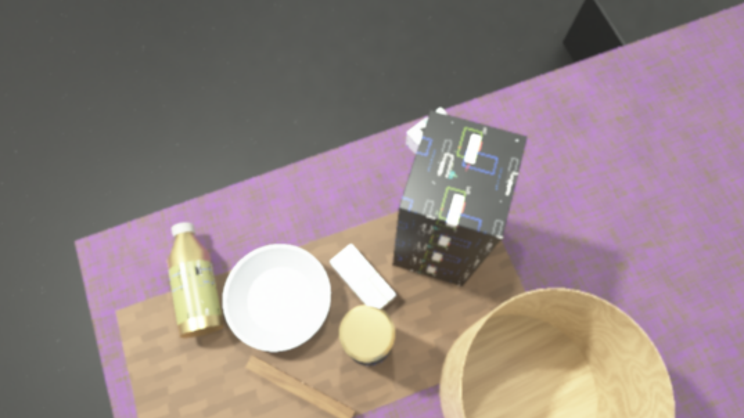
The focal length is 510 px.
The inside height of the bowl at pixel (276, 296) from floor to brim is 1.1in.
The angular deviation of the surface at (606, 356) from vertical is 0 degrees.
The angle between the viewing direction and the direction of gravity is 20 degrees.
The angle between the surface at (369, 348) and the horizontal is 0 degrees.
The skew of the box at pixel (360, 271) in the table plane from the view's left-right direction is 49 degrees.
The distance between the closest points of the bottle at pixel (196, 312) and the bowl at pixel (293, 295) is 0.3in.
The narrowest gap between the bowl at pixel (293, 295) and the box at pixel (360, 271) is 0.7in.
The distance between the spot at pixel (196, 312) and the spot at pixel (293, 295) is 5.2in.
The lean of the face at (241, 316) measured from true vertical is 40 degrees.
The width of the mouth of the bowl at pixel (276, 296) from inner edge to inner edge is 5.5in.
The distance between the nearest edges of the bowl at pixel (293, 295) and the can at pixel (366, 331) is 1.3in.
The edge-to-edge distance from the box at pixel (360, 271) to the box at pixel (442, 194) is 1.1in.
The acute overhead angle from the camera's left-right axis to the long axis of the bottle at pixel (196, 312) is 74 degrees.
